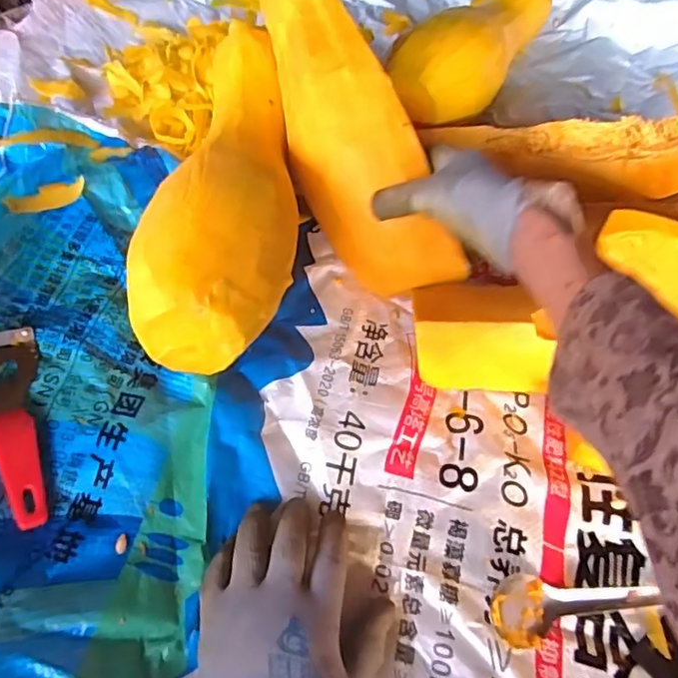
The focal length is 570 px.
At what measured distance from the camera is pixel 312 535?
402 millimetres

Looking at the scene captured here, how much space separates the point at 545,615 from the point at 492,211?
0.271 meters

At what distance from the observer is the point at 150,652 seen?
0.366 m

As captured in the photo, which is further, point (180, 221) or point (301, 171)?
point (301, 171)

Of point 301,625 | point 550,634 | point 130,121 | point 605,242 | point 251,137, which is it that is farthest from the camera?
point 130,121

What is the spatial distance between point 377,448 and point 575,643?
179 millimetres

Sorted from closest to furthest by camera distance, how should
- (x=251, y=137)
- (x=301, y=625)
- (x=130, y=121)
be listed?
1. (x=301, y=625)
2. (x=251, y=137)
3. (x=130, y=121)

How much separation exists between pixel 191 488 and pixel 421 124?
1.333 ft

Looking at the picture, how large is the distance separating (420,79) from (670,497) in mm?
433

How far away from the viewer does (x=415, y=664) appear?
37.7cm

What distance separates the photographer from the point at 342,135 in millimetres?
462

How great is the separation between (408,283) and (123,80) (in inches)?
16.30

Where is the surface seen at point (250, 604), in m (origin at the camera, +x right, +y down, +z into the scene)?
(-0.054, 0.160, 0.351)

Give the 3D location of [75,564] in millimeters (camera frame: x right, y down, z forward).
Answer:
(-173, 148, 378)

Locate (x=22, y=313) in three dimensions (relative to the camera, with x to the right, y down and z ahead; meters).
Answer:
(-0.257, -0.021, 0.459)

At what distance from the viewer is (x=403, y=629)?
0.388 metres

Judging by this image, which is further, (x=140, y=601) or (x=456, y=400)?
(x=456, y=400)

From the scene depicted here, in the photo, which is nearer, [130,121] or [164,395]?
[164,395]

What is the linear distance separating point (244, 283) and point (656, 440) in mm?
254

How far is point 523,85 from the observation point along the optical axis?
70.4 cm

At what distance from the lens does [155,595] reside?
379mm

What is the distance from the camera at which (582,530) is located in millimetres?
425

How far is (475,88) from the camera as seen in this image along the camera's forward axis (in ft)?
1.926
